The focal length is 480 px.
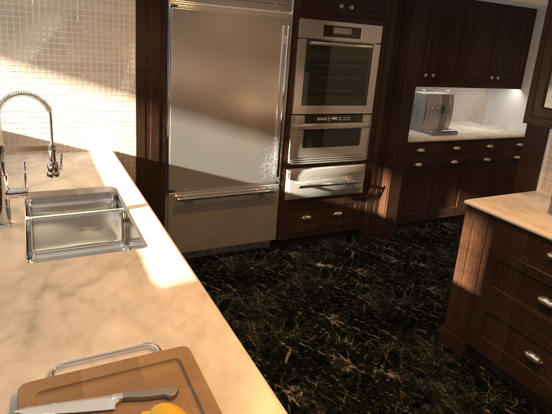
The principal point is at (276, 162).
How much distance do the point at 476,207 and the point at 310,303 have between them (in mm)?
1255

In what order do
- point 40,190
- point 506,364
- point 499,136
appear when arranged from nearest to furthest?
point 40,190
point 506,364
point 499,136

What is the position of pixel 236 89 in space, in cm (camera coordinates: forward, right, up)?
(337, -28, 51)

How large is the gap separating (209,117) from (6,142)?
1260 mm

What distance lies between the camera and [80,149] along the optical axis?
9.83 feet

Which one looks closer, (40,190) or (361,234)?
(40,190)

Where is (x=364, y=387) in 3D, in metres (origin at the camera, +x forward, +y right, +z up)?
(2.44, 0.45, -1.16)

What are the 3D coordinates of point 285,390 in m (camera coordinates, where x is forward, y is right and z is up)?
(2.38, 0.05, -1.14)

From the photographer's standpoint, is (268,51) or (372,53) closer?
(268,51)

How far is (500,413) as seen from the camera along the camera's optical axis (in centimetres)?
234

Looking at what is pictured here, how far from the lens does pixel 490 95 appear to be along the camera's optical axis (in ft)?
18.0

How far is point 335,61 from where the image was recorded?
3670 mm

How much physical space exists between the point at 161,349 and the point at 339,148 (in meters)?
2.86

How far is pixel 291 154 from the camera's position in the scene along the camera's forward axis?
3.70 metres

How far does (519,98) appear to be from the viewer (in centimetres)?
517

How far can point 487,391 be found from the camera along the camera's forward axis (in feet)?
8.14

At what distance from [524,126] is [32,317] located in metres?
5.14

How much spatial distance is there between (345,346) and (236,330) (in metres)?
0.65

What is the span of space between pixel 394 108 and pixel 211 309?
301cm

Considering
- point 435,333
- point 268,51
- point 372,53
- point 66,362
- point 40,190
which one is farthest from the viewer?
point 372,53

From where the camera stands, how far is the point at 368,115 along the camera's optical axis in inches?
155

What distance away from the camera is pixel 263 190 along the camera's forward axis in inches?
144

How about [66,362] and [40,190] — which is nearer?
[66,362]
